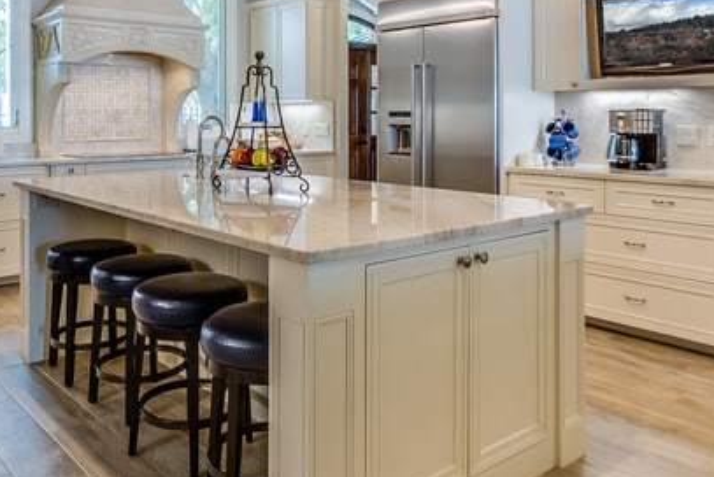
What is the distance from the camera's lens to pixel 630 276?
4.17 metres

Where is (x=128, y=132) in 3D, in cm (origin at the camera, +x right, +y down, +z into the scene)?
(-195, -91, 588)

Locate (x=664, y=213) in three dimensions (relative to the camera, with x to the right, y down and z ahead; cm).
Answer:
(166, -16, 400)

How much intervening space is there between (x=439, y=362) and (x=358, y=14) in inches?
248

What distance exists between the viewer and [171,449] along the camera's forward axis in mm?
2758

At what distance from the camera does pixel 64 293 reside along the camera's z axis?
3789 mm

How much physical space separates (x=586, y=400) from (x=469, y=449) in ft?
3.97

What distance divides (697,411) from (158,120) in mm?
4603

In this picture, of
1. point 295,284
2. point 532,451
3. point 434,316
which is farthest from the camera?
point 532,451

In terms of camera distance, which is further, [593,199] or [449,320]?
[593,199]

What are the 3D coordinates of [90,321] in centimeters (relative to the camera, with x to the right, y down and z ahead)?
(-132, 40, 351)

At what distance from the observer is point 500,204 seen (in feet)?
8.53

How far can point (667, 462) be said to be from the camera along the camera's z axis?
2746 millimetres

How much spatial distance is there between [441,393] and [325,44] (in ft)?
16.5

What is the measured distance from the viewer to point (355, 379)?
192cm

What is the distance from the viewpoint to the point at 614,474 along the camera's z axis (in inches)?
104

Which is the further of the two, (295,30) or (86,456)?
(295,30)

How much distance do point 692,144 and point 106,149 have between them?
432 centimetres

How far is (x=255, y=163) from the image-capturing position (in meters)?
2.82

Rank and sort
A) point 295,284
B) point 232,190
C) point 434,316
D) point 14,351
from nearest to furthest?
point 295,284, point 434,316, point 232,190, point 14,351

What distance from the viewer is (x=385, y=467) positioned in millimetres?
2055

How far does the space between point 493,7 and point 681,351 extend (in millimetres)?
2346

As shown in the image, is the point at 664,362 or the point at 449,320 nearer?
the point at 449,320
